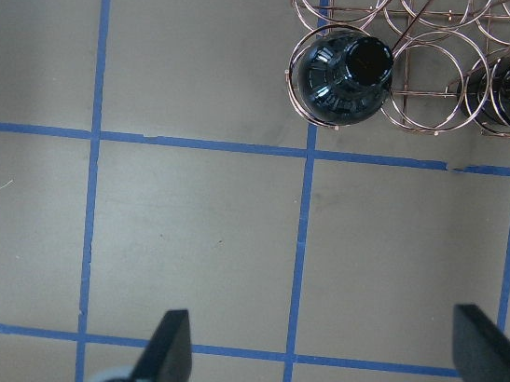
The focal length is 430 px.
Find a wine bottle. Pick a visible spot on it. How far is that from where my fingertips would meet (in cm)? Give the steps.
Where the fingertips would meet: pixel (319, 317), depth ≈ 16.0 cm
Wine bottle: pixel (345, 69), depth ≈ 23.1 cm
Forward = object depth - fingertip depth = 23.1 - 16.0 = 7.1 cm
Right of the fingertips ≈ 1.9 cm
Down from the fingertips ≈ -10.6 cm
Straight-line distance = √(forward² + right² + down²) = √(7.1² + 1.9² + (-10.6)²) = 12.9 cm
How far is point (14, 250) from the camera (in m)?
0.50
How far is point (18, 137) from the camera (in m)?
0.49
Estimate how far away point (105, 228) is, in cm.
49.7
